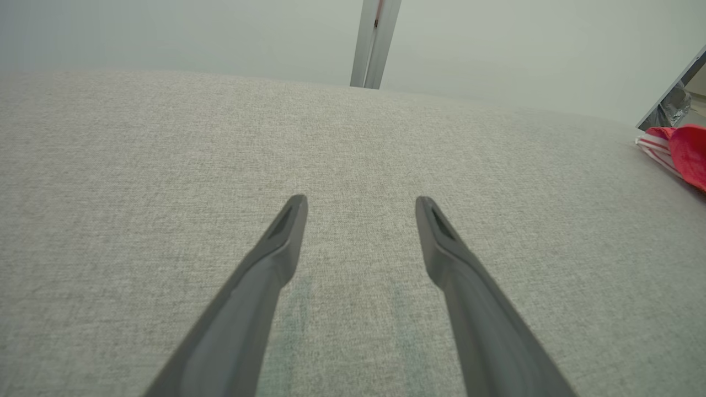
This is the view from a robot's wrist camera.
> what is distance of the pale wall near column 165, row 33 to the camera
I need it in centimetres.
50.4 centimetres
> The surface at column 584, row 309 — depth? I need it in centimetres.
14.8 centimetres
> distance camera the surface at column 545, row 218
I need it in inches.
7.7 inches
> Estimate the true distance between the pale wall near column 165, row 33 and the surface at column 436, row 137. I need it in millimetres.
571 millimetres
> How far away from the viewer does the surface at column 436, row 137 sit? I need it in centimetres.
25.8 centimetres
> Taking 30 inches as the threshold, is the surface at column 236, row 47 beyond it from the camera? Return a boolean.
false
